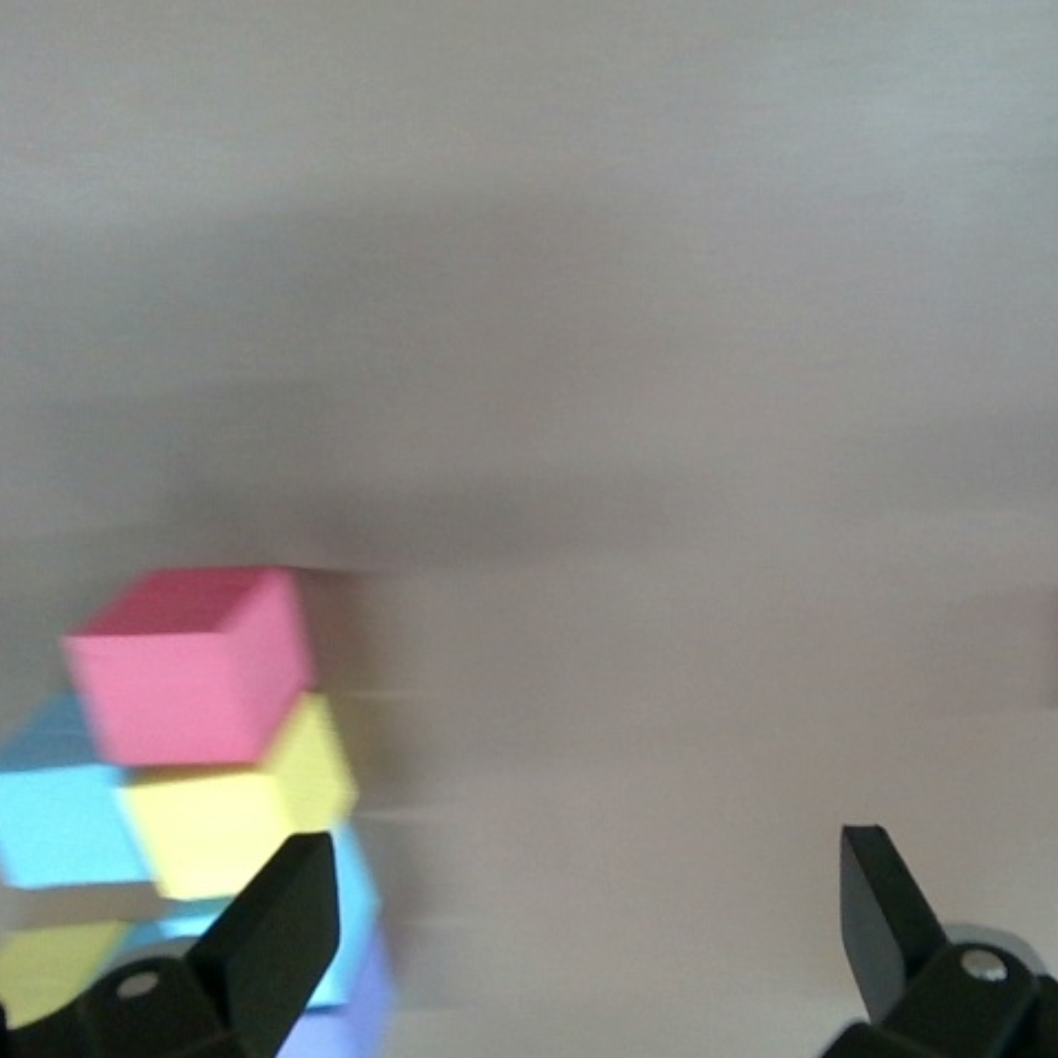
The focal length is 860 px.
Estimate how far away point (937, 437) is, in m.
0.351
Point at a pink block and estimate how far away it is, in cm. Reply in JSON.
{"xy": [192, 666], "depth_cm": 31.5}
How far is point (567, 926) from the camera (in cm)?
45.4
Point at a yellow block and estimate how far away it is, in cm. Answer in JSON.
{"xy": [208, 825], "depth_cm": 34.3}
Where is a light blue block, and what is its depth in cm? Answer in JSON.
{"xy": [40, 799], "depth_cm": 34.2}
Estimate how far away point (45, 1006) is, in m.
0.405
